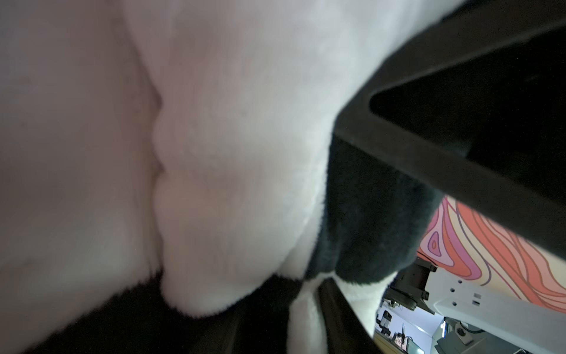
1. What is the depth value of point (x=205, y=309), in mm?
around 67 mm
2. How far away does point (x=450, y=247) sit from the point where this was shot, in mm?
around 596 mm
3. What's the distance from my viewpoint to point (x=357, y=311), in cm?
around 8.6 cm
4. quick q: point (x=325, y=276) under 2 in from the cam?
no
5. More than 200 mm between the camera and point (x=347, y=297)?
no
